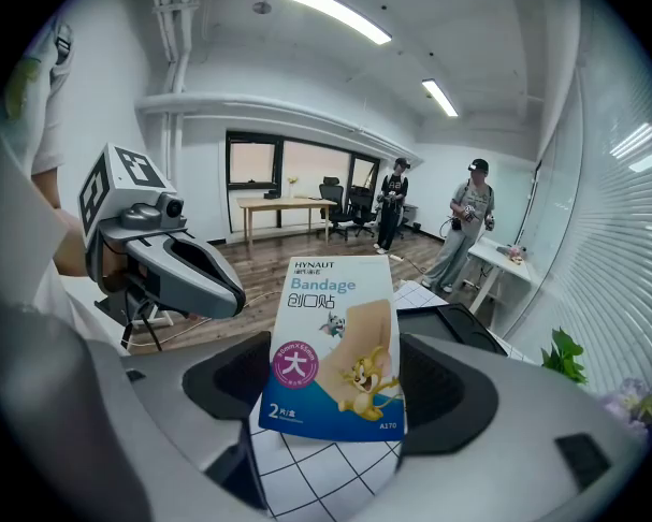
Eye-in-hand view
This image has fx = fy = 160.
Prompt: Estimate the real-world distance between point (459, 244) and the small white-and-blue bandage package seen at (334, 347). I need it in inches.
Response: About 78.2 in

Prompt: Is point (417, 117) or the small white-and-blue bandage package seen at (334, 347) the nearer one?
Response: The small white-and-blue bandage package seen at (334, 347)

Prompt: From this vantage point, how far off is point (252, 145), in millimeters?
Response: About 2339 mm

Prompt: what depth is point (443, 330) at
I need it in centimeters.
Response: About 32.1 cm

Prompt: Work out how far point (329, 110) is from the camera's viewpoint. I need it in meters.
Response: About 2.198 m

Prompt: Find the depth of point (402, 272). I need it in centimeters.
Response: About 223.7 cm

